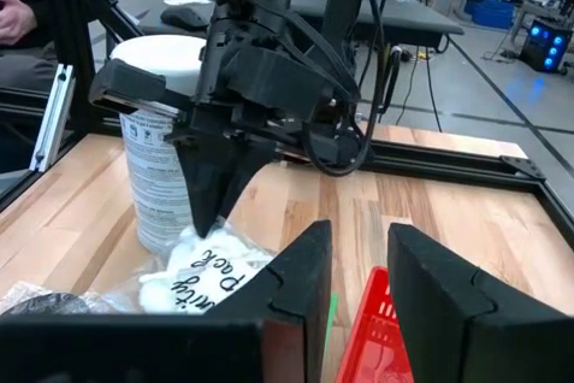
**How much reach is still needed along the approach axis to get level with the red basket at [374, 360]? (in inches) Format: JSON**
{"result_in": 7.1}

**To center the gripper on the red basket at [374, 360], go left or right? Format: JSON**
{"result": "right"}

